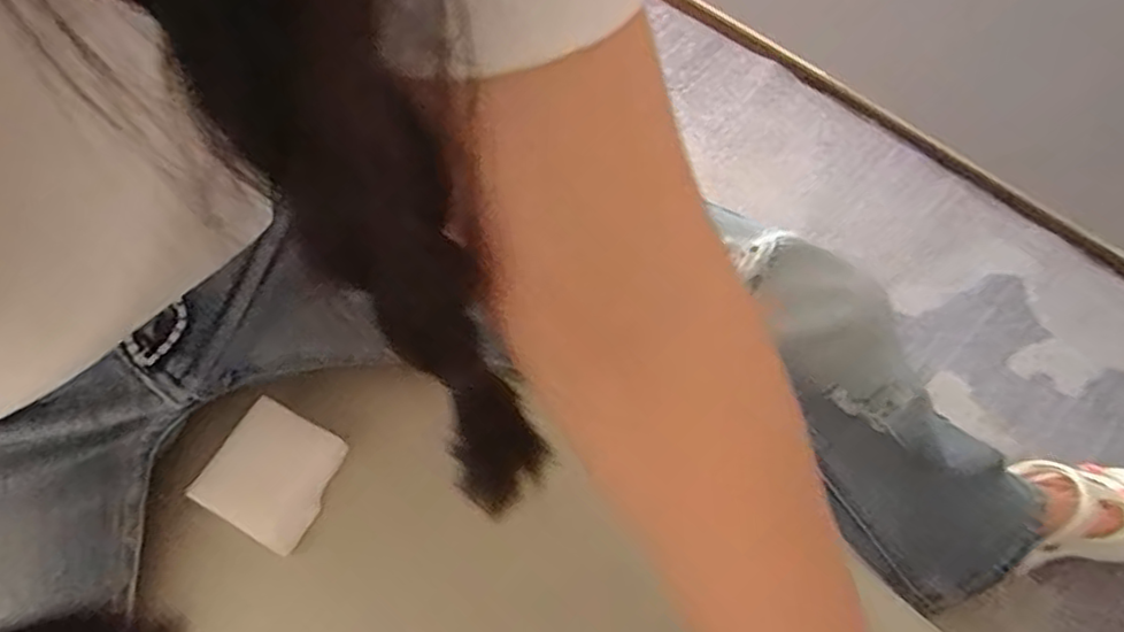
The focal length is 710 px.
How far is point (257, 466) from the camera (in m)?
0.368
